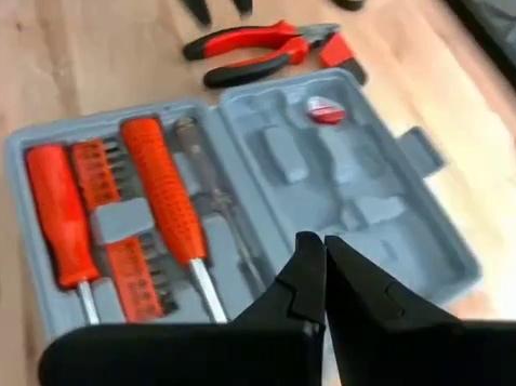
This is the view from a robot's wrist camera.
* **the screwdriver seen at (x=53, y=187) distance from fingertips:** 0.176 meters
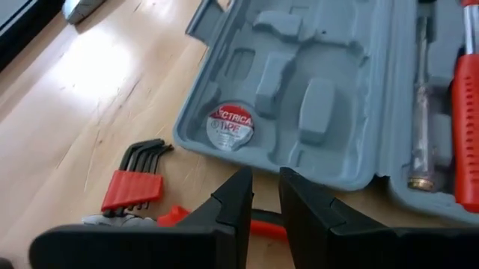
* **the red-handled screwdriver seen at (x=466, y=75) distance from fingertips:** 0.151 meters
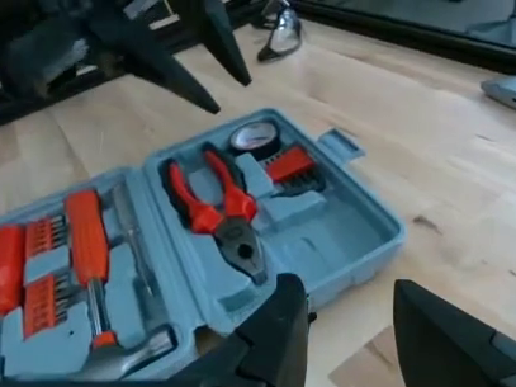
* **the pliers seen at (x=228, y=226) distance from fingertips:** 0.172 meters
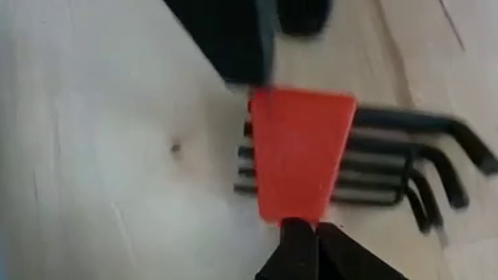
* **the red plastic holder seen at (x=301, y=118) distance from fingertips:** 0.033 meters
